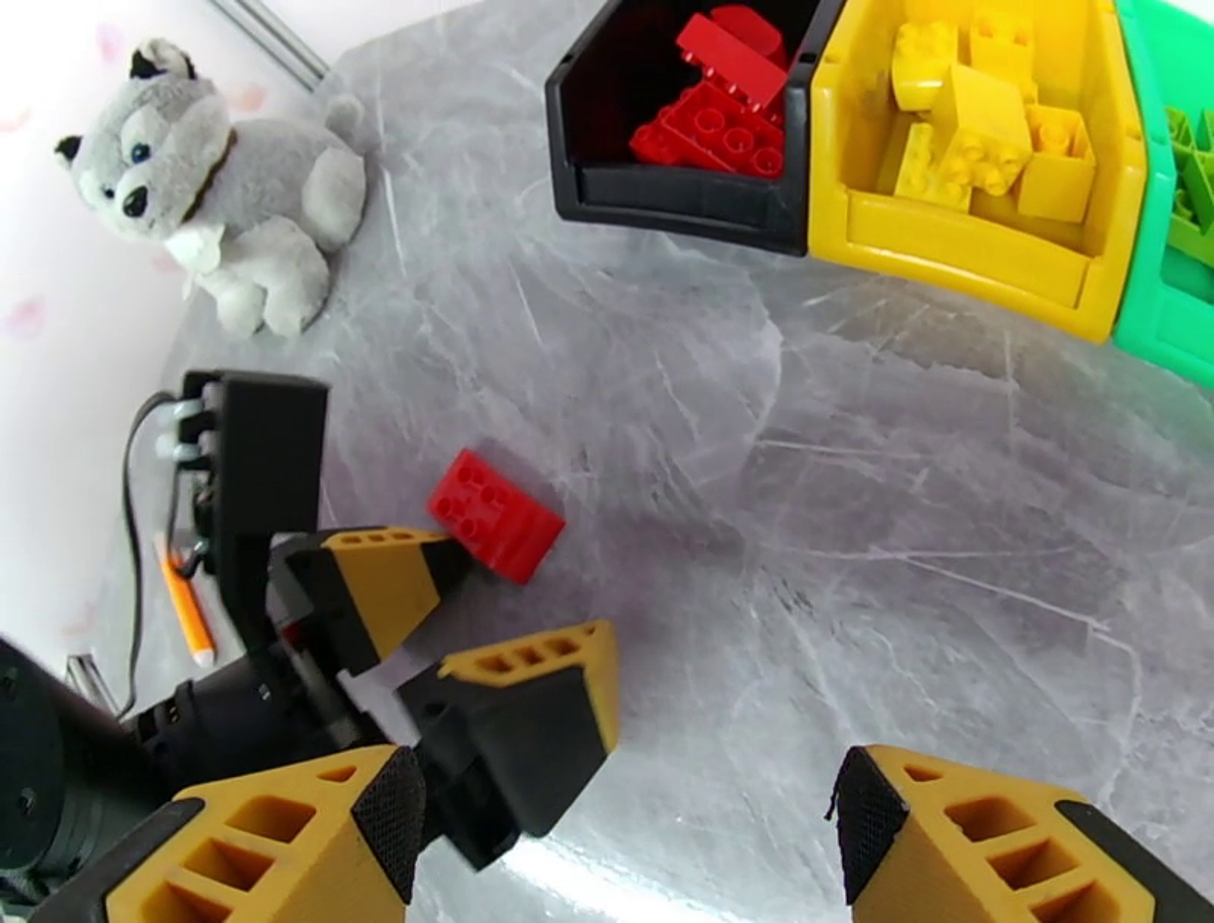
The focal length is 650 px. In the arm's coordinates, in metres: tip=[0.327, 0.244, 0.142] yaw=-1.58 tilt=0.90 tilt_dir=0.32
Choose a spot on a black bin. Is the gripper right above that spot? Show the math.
Black bin: pixel (683, 205)
Where the gripper would land: (778, 729)
Gap right in the image ≈ -0.014 m
Gap up in the image ≈ 0.198 m
Image right, in the arm's axes = (cos(yaw), sin(yaw)) = (cos(-1.58), sin(-1.58)) = (-0.009, -1.000)
Image up, in the arm's axes = (-sin(yaw), cos(yaw)) = (1.000, -0.009)
Move = gap right × image right + gap up × image up = -0.014 × (-0.009, -1.000) + 0.198 × (1.000, -0.009) = (0.198, 0.012) m
Goal = tip + move = (0.327, 0.244) + (0.198, 0.012) = (0.525, 0.256) m
Length of the move = √(0.198² + 0.012²) = 0.198 m
Lined up (within 0.02 m)? 0.198 ≥ 0.02, so no
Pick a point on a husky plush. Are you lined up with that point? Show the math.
Husky plush: pixel (213, 182)
Where the gripper would land: (778, 729)
Gap right in the image ≈ -0.277 m
Gap up in the image ≈ 0.282 m
Image right, in the arm's axes = (cos(yaw), sin(yaw)) = (cos(-1.58), sin(-1.58)) = (-0.009, -1.000)
Image up, in the arm's axes = (-sin(yaw), cos(yaw)) = (1.000, -0.009)
Move = gap right × image right + gap up × image up = -0.277 × (-0.009, -1.000) + 0.282 × (1.000, -0.009) = (0.284, 0.274) m
Goal = tip + move = (0.327, 0.244) + (0.284, 0.274) = (0.611, 0.518) m
Length of the move = √(0.284² + 0.274²) = 0.395 m
Lined up (within 0.02 m)? 0.395 ≥ 0.02, so no
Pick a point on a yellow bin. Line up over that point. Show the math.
Yellow bin: pixel (956, 258)
Where the gripper would land: (778, 729)
Gap right in the image ≈ 0.085 m
Gap up in the image ≈ 0.146 m
Image right, in the arm's axes = (cos(yaw), sin(yaw)) = (cos(-1.58), sin(-1.58)) = (-0.009, -1.000)
Image up, in the arm's axes = (-sin(yaw), cos(yaw)) = (1.000, -0.009)
Move = gap right × image right + gap up × image up = 0.085 × (-0.009, -1.000) + 0.146 × (1.000, -0.009) = (0.145, -0.086) m
Goal = tip + move = (0.327, 0.244) + (0.145, -0.086) = (0.472, 0.158) m
Length of the move = √(0.145² + (-0.086)²) = 0.169 m
Lined up before moving (within 0.02 m)? 0.169 ≥ 0.02, so no
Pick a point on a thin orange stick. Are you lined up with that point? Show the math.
Thin orange stick: pixel (185, 607)
Where the gripper would land: (778, 729)
Gap right in the image ≈ -0.375 m
Gap up in the image ≈ 0.049 m
Image right, in the arm's axes = (cos(yaw), sin(yaw)) = (cos(-1.58), sin(-1.58)) = (-0.009, -1.000)
Image up, in the arm's axes = (-sin(yaw), cos(yaw)) = (1.000, -0.009)
Move = gap right × image right + gap up × image up = -0.375 × (-0.009, -1.000) + 0.049 × (1.000, -0.009) = (0.052, 0.375) m
Goal = tip + move = (0.327, 0.244) + (0.052, 0.375) = (0.379, 0.619) m
Length of the move = √(0.052² + 0.375²) = 0.379 m
Lined up (within 0.02 m)? 0.379 ≥ 0.02, so no
